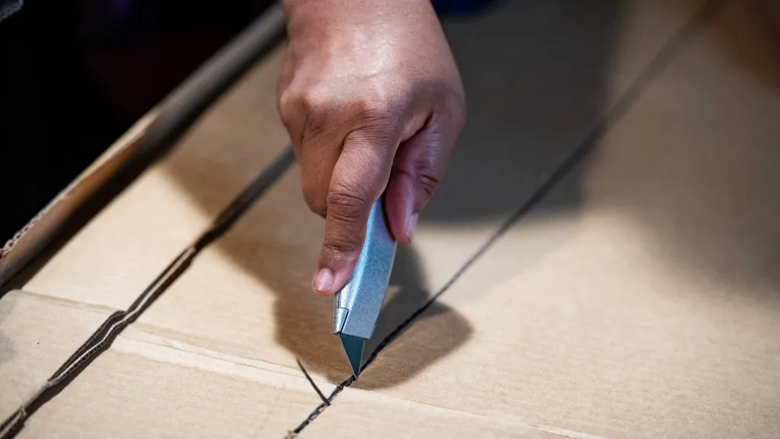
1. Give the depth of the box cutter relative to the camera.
About 18.2 inches.
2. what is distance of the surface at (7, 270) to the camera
About 20.2 inches.
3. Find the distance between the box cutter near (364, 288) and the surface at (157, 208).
About 6.4 inches.
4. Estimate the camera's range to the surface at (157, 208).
About 21.9 inches.
